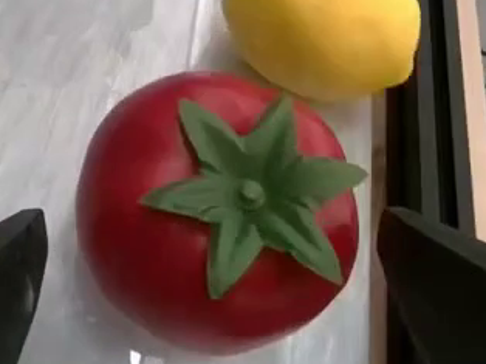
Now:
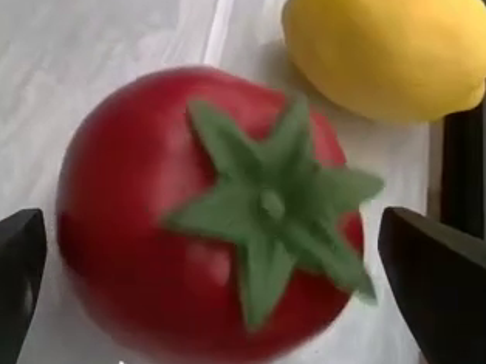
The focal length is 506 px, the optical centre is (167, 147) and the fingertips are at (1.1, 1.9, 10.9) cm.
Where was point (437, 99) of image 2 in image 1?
[368, 80]
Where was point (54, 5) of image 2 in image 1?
[28, 8]
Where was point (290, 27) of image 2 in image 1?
[230, 14]
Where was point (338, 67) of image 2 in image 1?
[272, 50]
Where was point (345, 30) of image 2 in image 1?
[278, 15]
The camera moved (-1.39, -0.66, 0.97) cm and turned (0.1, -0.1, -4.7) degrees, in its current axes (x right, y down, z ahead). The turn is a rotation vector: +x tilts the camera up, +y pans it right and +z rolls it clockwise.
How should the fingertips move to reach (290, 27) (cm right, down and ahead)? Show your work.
Same point in image 1: (230, 14)
Lens distortion: small
Corrected for the turn = (230, 14) rotated by (-0.1, 0.1, 4.7) degrees = (242, 21)
Parallax in x = 242 − 290 = -48 px
Pixels from centre = 242 − 167 = 75 px
Depth = (focal length × move right − pixels from centre × move ahead) / parallax = (506 × (-1.39) − 75 × 0.97) / (-48) = (-703.34 − 72.75) / (-48) = -776.09 / (-48) = 16.2 cm
Right of the camera = (x − centre x) × depth / focal length = (290 − 167) × 16.2 / 506 = 3.9 cm
Down from the camera = (y − centre y) × depth / focal length = (27 − 147) × 16.2 / 506 = -3.8 cm
Offset = (right, down, depth) − fingertips = (3.9, -3.8, 16.2) − (1.1, 1.9, 10.9) = (2.8, -5.7, 5.3) cm
Would closing now pinch that exact spot? no
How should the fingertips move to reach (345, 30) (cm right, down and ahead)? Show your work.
Same point in image 1: (278, 15)
Lens distortion: small
Corrected for the turn = (278, 15) rotated by (-0.1, 0.1, 4.7) degrees = (289, 25)
Parallax in x = 289 − 345 = -56 px
Pixels from centre = 289 − 167 = 122 px
Depth = (focal length × move right − pixels from centre × move ahead) / parallax = (506 × (-1.39) − 122 × 0.97) / (-56) = (-703.34 − 118.34) / (-56) = -821.68 / (-56) = 14.7 cm
Right of the camera = (x − centre x) × depth / focal length = (345 − 167) × 14.7 / 506 = 5.2 cm
Down from the camera = (y − centre y) × depth / focal length = (30 − 147) × 14.7 / 506 = -3.4 cm
Offset = (right, down, depth) − fingertips = (5.2, -3.4, 14.7) − (1.1, 1.9, 10.9) = (4.1, -5.3, 3.8) cm
Would closing now pinch that exact spot? no
